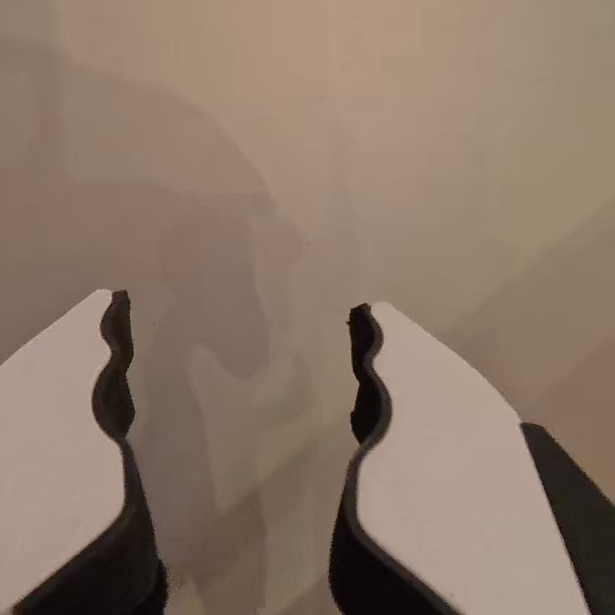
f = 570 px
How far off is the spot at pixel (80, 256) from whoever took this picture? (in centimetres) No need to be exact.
Roughly 18 cm from the viewpoint.
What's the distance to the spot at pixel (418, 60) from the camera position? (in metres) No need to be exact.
The spot at pixel (418, 60) sits about 0.20 m away.
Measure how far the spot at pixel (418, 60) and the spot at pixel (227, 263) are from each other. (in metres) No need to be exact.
0.09 m
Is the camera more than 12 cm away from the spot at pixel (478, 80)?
Yes
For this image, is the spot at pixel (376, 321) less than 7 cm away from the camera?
No
